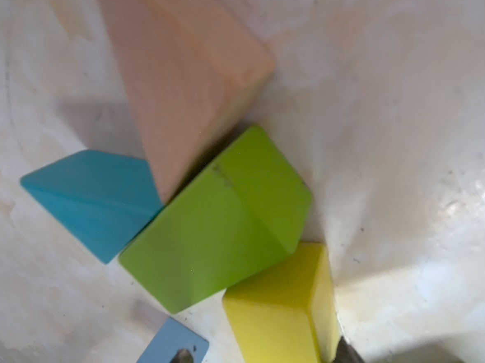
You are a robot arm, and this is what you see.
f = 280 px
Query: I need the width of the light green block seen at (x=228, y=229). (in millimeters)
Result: Approx. 29 millimeters.
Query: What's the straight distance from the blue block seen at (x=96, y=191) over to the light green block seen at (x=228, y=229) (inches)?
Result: Approx. 1.9 inches.
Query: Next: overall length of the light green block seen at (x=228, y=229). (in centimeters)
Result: Approx. 6.5 centimeters.
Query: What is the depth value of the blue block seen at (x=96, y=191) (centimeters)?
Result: Approx. 9.0 centimeters.
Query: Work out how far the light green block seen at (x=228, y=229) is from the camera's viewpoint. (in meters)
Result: Approx. 0.073 meters.
